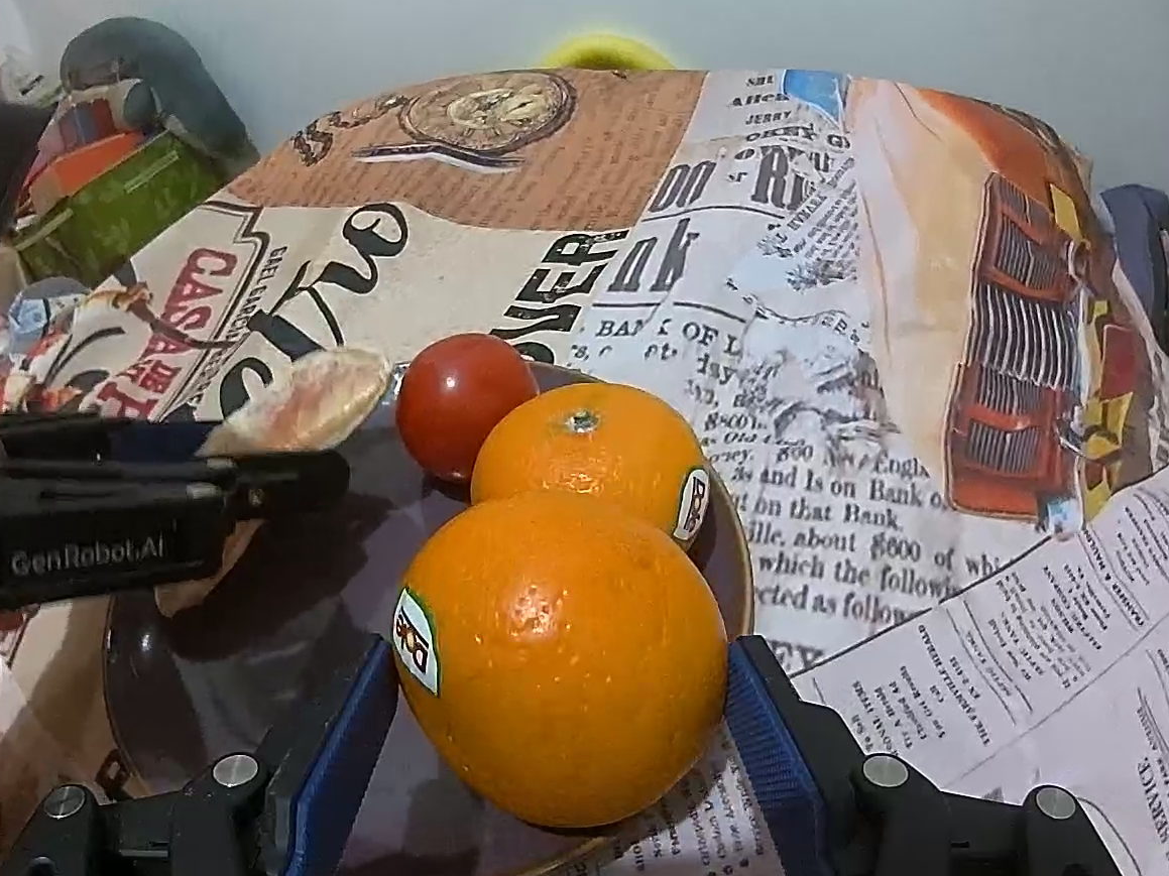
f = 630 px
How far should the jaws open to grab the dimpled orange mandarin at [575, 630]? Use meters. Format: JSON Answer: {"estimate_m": 0.050}
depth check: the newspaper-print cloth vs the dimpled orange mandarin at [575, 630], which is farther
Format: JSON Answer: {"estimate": "newspaper-print cloth"}
